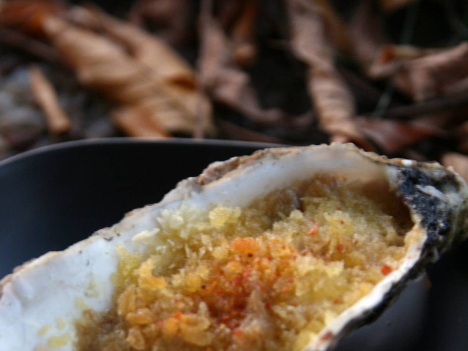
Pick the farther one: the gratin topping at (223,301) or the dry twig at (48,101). dry twig
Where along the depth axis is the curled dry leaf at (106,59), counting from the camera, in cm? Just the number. 24.3
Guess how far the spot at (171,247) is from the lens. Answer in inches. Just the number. 6.8
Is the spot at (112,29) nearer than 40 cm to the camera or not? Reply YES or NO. YES
